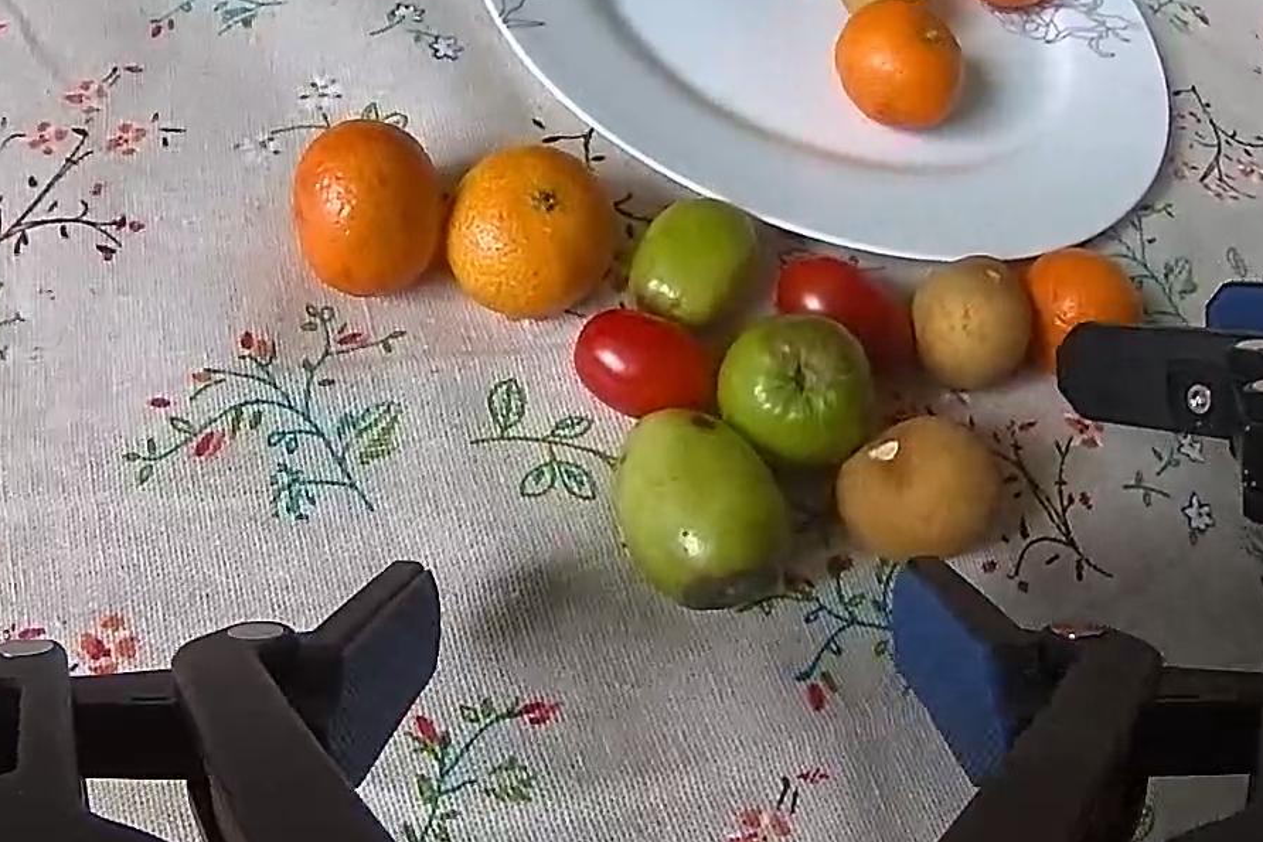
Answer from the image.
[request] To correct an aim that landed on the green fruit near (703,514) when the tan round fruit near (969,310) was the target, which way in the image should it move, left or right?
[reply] right
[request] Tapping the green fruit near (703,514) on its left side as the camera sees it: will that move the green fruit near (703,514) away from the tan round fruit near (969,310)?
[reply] no
